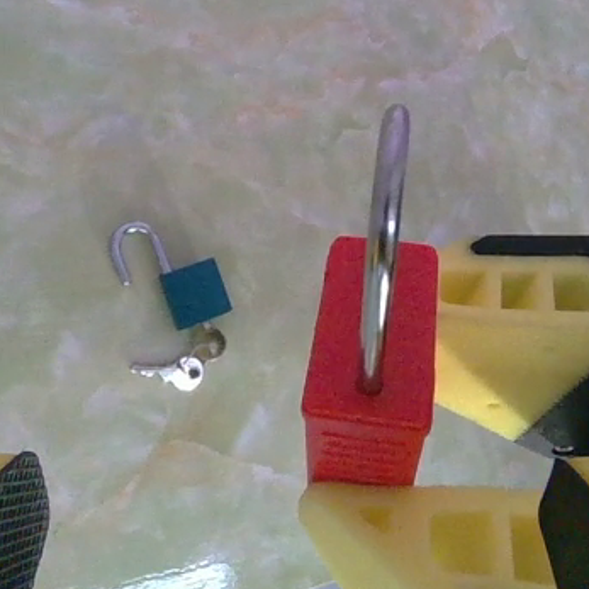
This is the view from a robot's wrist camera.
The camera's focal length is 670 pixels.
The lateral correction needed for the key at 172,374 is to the left.
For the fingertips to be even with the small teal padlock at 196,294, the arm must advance 16.1 cm.
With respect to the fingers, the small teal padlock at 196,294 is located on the left.
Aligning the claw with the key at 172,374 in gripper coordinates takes 5.2 cm to the left and 10.9 cm down.
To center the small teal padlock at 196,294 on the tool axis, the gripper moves 4.3 cm to the left and 8.2 cm down.
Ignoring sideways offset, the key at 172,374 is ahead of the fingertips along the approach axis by 14.3 cm.
